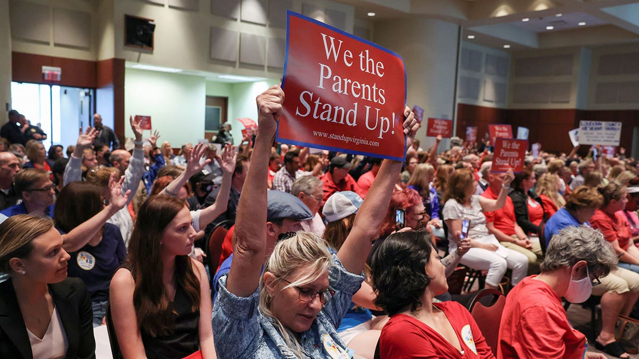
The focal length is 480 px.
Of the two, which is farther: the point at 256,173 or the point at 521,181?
the point at 521,181

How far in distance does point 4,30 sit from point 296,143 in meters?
12.1

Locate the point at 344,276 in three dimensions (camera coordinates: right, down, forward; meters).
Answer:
(0.09, 0.34, 1.71)

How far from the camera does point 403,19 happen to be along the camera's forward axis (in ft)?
57.3

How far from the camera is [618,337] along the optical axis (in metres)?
4.29

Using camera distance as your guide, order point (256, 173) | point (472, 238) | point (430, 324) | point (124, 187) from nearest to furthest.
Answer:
point (256, 173) → point (430, 324) → point (124, 187) → point (472, 238)

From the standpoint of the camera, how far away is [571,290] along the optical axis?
2.61m

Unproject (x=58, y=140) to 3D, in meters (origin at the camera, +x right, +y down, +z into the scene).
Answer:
(-6.93, -1.03, 12.88)

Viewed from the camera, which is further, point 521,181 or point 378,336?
point 521,181

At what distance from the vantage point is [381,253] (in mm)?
2176

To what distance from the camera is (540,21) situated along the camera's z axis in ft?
60.4

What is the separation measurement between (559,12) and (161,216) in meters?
16.5

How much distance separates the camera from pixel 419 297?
2078mm

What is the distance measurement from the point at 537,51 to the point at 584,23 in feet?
11.2

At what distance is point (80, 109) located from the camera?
43.3 ft

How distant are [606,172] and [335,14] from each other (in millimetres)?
9281

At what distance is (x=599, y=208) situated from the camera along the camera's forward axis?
16.1ft

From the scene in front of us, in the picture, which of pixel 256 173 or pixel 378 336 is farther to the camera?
pixel 378 336

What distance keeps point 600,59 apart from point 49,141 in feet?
69.1

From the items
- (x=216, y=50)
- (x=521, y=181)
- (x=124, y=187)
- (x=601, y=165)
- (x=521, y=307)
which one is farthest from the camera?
(x=216, y=50)

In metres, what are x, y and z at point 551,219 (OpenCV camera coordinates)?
(2.22, 0.39, 4.63)

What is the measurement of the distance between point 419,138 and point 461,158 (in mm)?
7501

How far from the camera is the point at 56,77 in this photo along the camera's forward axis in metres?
12.1
